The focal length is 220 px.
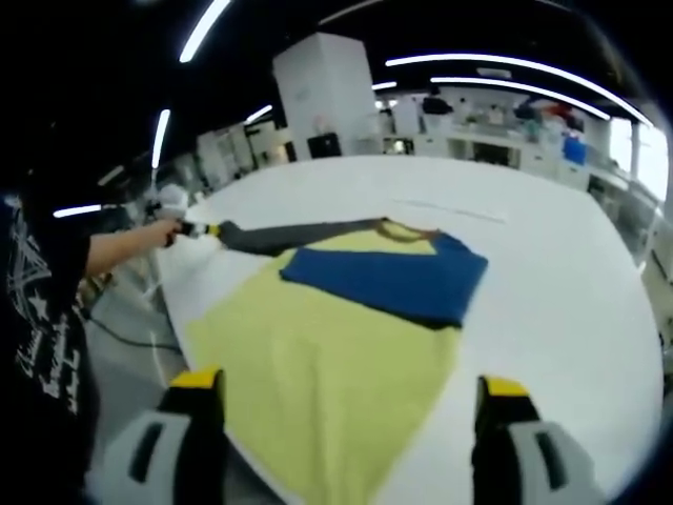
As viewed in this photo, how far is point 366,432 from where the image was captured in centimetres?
15.9

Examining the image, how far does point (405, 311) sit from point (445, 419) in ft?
0.440

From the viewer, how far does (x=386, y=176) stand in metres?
0.736

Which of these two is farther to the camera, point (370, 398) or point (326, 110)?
point (326, 110)

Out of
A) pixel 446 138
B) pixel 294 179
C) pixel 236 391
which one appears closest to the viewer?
pixel 236 391

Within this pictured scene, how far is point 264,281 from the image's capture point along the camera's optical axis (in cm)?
36.5

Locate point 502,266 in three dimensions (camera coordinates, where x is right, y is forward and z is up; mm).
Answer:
(243, 280, 6)

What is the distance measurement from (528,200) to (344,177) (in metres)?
0.664

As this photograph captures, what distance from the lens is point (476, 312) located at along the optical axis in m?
0.229

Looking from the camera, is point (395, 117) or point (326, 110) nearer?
point (395, 117)

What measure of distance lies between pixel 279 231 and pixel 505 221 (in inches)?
20.39

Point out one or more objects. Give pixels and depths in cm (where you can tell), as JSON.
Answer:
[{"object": "dark grey sleeve", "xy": [305, 234], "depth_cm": 46.0}, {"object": "person", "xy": [43, 315]}, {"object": "blue sleeve", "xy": [389, 279], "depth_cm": 30.4}, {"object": "white table", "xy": [573, 284]}]

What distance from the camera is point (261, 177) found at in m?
1.327

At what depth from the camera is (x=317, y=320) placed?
0.275 metres

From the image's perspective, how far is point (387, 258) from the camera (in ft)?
1.120

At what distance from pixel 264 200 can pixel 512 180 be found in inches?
37.49

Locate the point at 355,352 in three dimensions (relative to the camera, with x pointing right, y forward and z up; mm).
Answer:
(12, 228, -89)

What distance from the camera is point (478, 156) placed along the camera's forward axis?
7.195 ft
